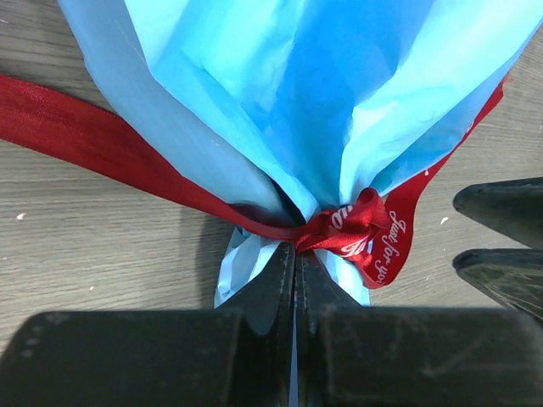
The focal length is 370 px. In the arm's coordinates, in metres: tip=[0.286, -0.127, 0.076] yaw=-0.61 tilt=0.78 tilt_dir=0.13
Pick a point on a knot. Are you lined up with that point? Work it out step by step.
Knot: pixel (340, 231)
Where the gripper would land if lowered vertically: (223, 202)
Error right in the image: about 0.012 m
Error up in the image: about 0.011 m, after correcting for the viewing angle (in raw pixels, the point is below the landing spot)
Image right, in the arm's axes = (cos(yaw), sin(yaw)) = (cos(-0.61), sin(-0.61)) = (0.820, -0.573)
Image up, in the arm's axes = (-sin(yaw), cos(yaw)) = (0.573, 0.820)
Move = error right * image right + error up * image up = 0.012 * (0.820, -0.573) + 0.011 * (0.573, 0.820) = (0.016, 0.002) m
Target = tip + move = (0.286, -0.127) + (0.016, 0.002) = (0.302, -0.125) m
Distance to move = sqrt(0.016^2 + 0.002^2) = 0.016 m
Lined up (within 0.02 m)? 0.016 < 0.02, so yes
